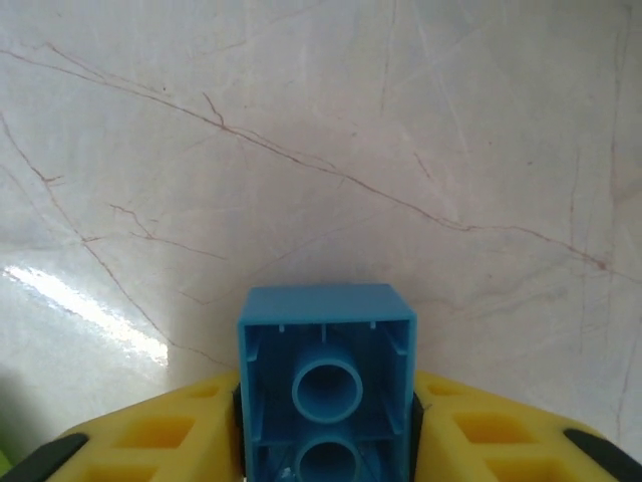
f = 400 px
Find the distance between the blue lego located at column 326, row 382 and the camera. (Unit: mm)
It's roughly 82mm from the lens.
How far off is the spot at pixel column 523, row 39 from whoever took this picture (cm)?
Maybe 8cm.
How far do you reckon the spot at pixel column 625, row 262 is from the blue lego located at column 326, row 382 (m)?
I'd say 0.08m.
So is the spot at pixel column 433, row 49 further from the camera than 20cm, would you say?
nope
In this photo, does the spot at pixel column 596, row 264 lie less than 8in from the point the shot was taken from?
yep
